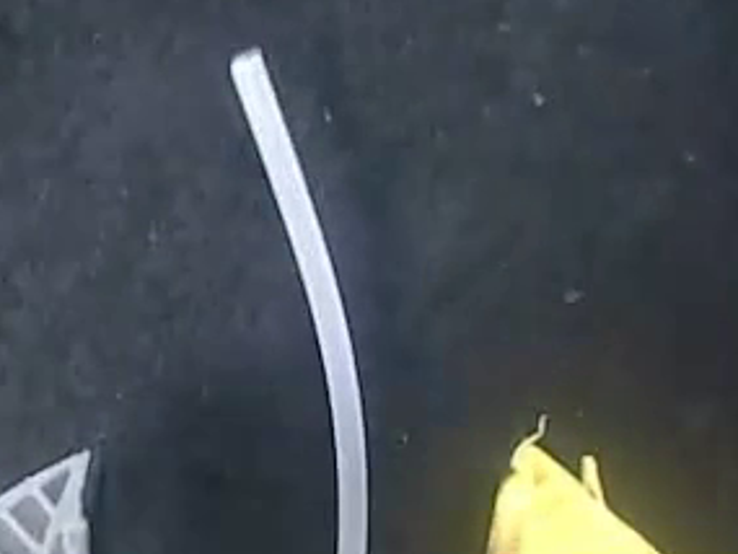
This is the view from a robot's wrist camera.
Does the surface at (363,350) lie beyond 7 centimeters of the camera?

yes

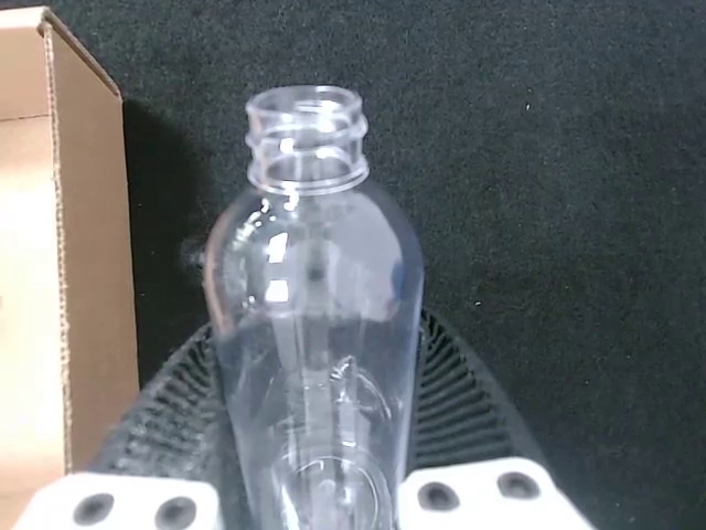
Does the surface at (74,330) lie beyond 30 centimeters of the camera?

no

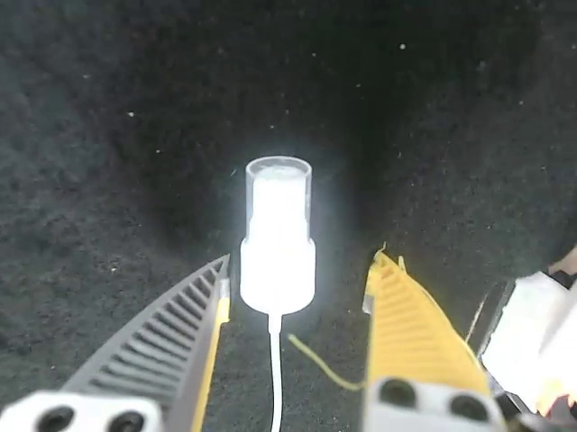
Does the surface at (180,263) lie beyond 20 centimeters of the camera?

no

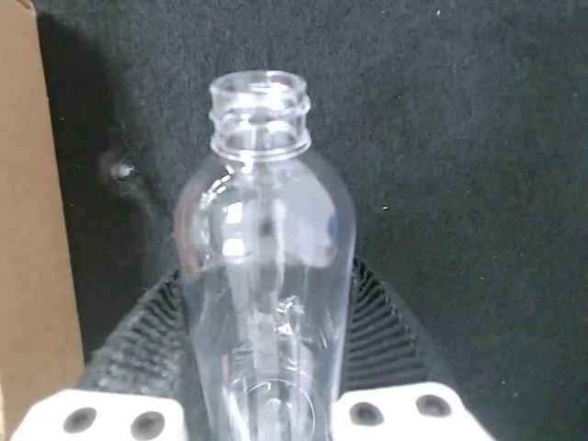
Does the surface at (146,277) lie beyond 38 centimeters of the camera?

no

